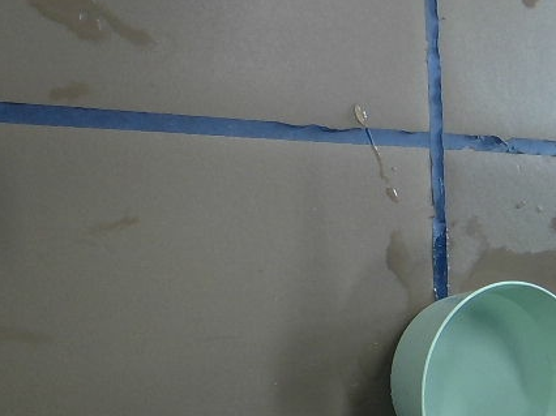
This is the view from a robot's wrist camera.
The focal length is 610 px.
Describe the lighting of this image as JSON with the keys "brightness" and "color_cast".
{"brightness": "dim", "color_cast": "cool"}
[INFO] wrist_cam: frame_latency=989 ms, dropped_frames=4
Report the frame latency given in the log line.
989 ms
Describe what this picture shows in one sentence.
A pale green bowl sits at the lower right on a brown, paper-like surface with crossing strips of blue tape and scattered wet spots and stains.
Give the depth of the bowl at 414,377 relative to the camera. (Unit: inches) Leave out the unit.
12.7
How far is the bowl at 414,377 to point 517,176 in inches? Leave out the unit.
6.3
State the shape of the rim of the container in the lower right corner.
Round
